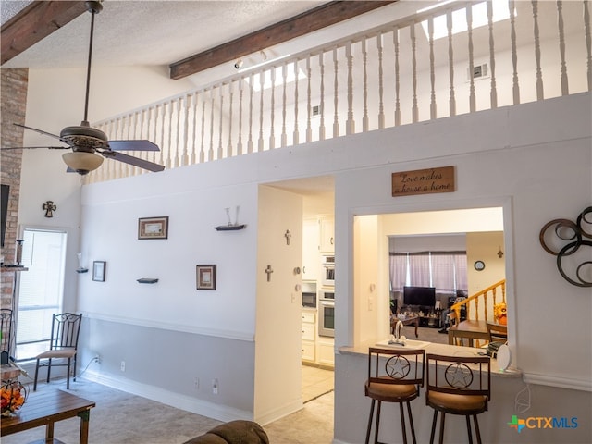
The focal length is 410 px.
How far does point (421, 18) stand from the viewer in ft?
11.1

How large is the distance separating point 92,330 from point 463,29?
6.51 m

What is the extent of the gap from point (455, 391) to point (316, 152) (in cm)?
236

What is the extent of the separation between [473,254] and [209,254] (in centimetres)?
472

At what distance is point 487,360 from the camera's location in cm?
271

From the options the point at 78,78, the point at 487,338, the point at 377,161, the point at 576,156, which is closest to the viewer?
the point at 576,156

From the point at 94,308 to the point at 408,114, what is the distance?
5.44 m

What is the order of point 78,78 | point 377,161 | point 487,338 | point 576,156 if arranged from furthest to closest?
point 78,78, point 487,338, point 377,161, point 576,156

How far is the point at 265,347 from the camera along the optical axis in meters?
4.34

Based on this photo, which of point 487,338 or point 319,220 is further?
point 319,220

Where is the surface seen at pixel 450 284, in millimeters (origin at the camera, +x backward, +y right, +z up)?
(-10898, 4124, -1672)

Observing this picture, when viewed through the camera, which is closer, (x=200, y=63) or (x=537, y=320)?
(x=537, y=320)

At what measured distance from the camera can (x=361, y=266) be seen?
4176 mm

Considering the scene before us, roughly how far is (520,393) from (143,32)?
5.50 meters

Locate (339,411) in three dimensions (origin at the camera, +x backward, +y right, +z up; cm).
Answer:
(-360, 38, -167)

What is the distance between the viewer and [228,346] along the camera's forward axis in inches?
172

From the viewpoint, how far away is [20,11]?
393cm

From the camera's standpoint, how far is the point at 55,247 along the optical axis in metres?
6.01

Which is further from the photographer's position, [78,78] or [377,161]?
[78,78]

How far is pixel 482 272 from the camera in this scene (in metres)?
6.93

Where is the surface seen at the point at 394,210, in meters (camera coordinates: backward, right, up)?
(-3.48, 0.84, 0.10)

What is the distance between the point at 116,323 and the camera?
553 cm

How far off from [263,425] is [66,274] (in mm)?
3832
